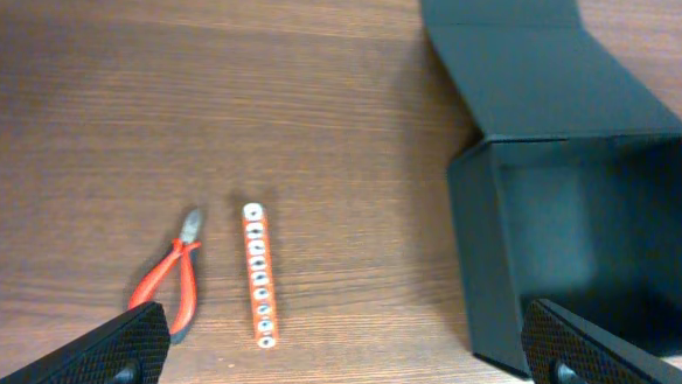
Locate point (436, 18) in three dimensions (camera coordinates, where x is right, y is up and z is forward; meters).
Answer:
(0.107, 0.195, 0.419)

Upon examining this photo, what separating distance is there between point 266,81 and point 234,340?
0.242m

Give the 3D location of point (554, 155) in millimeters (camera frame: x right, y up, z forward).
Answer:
(206, 35, 359)

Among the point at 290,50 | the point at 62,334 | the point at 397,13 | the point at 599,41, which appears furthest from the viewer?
the point at 599,41

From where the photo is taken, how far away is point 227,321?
325 millimetres

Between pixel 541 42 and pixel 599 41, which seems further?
pixel 599 41

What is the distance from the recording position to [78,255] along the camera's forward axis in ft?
1.051

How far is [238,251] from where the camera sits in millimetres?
338

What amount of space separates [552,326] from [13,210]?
0.401 m

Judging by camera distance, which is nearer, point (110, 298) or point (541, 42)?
point (110, 298)

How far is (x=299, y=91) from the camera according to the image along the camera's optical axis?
0.378 metres

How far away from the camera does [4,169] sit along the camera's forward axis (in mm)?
327

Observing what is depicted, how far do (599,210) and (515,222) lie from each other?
0.099 m

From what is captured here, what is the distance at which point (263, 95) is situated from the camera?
0.372m

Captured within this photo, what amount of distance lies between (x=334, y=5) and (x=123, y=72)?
0.223m

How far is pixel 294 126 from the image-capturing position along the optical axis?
369mm

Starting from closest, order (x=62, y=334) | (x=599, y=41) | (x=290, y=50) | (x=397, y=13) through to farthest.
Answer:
(x=62, y=334)
(x=290, y=50)
(x=397, y=13)
(x=599, y=41)

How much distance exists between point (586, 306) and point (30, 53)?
0.583m

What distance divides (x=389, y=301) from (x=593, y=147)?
0.798ft

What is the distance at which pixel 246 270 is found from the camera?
336mm

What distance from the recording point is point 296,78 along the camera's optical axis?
381 mm

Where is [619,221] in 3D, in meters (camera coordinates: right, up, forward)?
(0.295, -0.031, 0.392)

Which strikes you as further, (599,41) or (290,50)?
(599,41)
